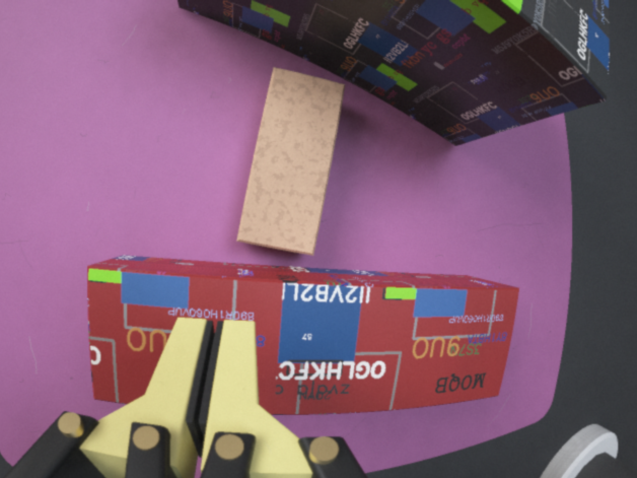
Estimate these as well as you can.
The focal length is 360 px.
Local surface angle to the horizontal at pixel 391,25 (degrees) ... 90 deg
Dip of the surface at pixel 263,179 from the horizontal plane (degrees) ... 0 deg
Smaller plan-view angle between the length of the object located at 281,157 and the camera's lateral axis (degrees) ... 79 deg
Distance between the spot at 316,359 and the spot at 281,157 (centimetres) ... 7cm
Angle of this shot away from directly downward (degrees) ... 13 deg
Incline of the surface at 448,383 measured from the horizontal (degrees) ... 0 deg
